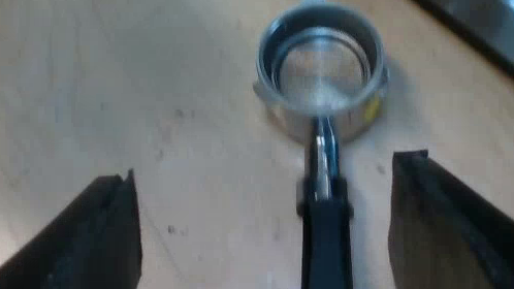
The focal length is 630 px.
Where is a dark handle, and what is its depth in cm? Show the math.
Position in the image: (326, 234)
Edges: (302, 252), (350, 252)
Apparent span = 350 - 302 = 48 px
Physical span ~ 2.0 cm
Distance from the camera = focal length * physical span / apparent span = 630 * 2.0 / 48 = 26.2 cm
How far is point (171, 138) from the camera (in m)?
0.324
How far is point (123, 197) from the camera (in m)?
0.113
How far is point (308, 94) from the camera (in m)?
0.321
